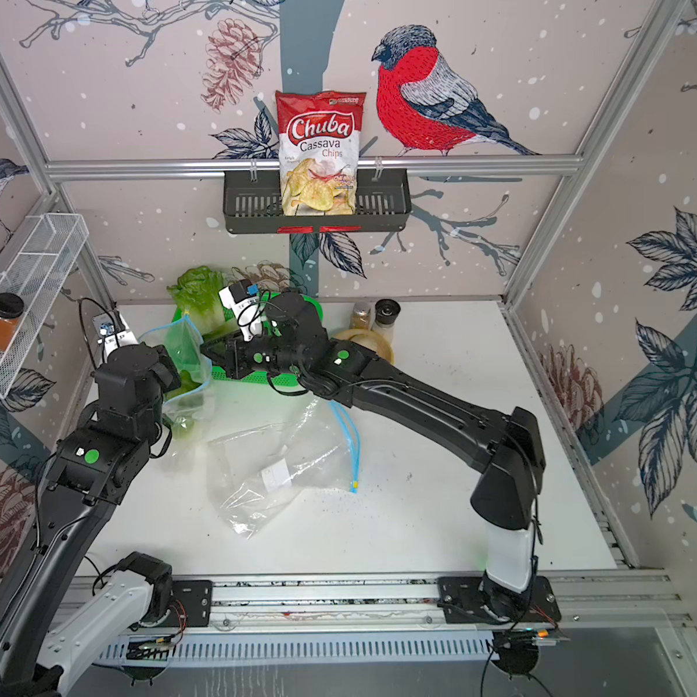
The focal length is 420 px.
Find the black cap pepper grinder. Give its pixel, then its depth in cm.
(388, 309), 105.4 cm
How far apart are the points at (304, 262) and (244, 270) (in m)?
0.175
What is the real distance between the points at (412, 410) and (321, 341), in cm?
15.7
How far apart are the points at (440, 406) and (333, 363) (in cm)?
14.5
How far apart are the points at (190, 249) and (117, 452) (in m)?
0.792
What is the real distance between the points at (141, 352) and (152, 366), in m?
0.032
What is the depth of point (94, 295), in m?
1.221
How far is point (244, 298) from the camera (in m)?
0.639
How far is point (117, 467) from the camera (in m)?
0.450
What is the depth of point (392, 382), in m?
0.536
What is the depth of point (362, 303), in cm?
107.8
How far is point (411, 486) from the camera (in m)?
0.891
